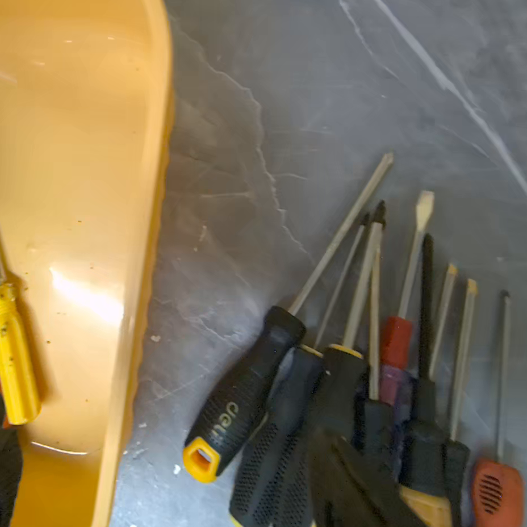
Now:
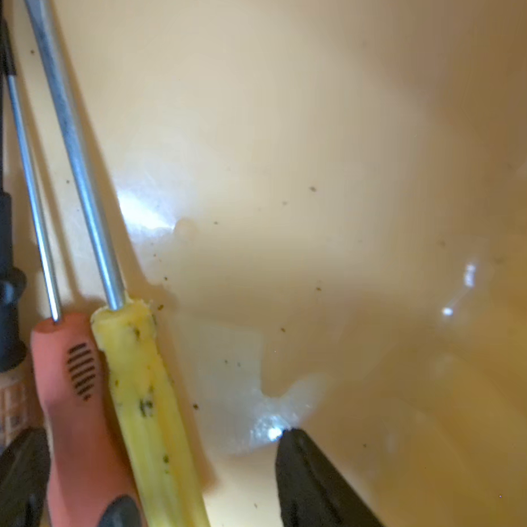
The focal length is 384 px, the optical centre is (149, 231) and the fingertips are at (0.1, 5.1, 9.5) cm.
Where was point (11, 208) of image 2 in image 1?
out of view
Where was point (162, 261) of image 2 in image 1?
[23, 265]
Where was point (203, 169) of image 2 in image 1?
[38, 218]
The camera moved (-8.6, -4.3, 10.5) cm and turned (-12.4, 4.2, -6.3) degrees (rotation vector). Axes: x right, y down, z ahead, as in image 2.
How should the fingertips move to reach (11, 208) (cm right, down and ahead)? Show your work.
Same point in image 1: out of view, so can't triangulate
Depth: about 10.2 cm
Right of the camera = (x - centre x) * depth / focal length = (11 - 149) * 10.2 / 384 = -3.7 cm
Down from the camera = (y - centre y) * depth / focal length = (208 - 231) * 10.2 / 384 = -0.6 cm
Offset = (right, down, depth) - fingertips = (-3.7, -0.6, 10.2) - (0.1, 5.1, 9.5) = (-3.8, -5.7, 0.7) cm
Between the fingers? no
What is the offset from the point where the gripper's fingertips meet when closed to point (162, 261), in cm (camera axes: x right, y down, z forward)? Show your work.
Same point in image 1: (23, 265)
Lens distortion: small
Corrected for the turn = (23, 265) rotated by (12.4, -4.2, 6.3) degrees = (-9, 165)
Shift in x = -9 - 162 = -171 px
Pixels from centre = -9 - 149 = -158 px
Depth = (focal length * move right - pixels from centre * move ahead) / shift = (384 * (-8.6) - (-158) * 10.5) / (-171) = (-3302.4 - (-1659)) / (-171) = -1643.4 / (-171) = 9.6 cm
Right of the camera = (x - centre x) * depth / focal length = (162 - 149) * 9.6 / 384 = 0.3 cm
Down from the camera = (y - centre y) * depth / focal length = (261 - 231) * 9.6 / 384 = 0.8 cm
Offset = (right, down, depth) - fingertips = (0.3, 0.8, 9.6) - (0.1, 5.1, 9.5) = (0.2, -4.3, 0.1) cm
Between the fingers? no
